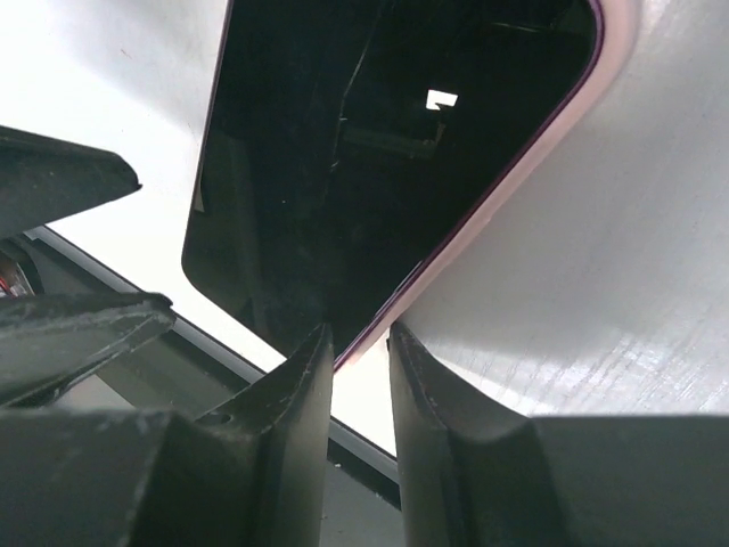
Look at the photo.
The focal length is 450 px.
> What distance separates the screen at (x=375, y=148) from the point at (x=317, y=158)? [centimeters] A rough figure will do. Write numbers in words.
Two centimetres.
> Which is farther from the spot the photo was taken from, the point at (x=269, y=398) or the point at (x=475, y=296)?
The point at (x=475, y=296).
> Give the depth of the screen at (x=375, y=148) relative to the camera. [centimeters] A rough figure will do. Write numbers in words.
Ten centimetres.
> Is the point at (x=317, y=158) at a shallower depth than the point at (x=492, y=65)?
Nope.
> How far does the point at (x=598, y=100) lie from the point of view of this shot? [centimeters] A rough figure will do. Write numbers in words.
Eight centimetres.
